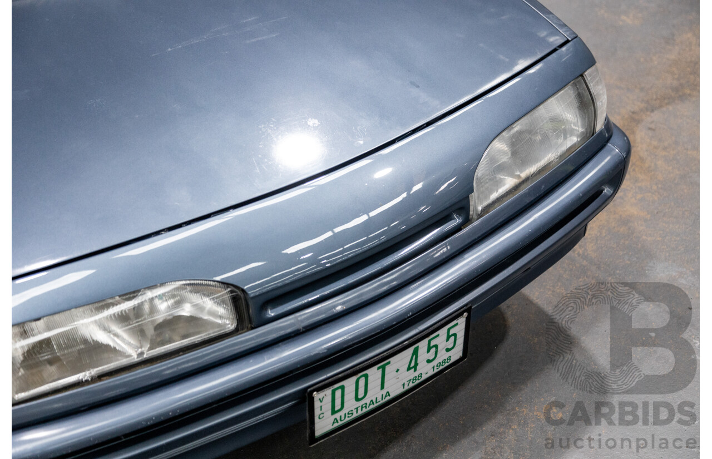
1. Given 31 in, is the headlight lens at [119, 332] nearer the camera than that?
No
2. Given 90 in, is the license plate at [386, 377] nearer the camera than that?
Yes
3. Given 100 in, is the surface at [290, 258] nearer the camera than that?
Yes
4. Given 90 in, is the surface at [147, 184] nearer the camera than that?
Yes
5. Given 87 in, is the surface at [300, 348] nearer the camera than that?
Yes
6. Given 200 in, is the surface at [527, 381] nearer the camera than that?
Yes
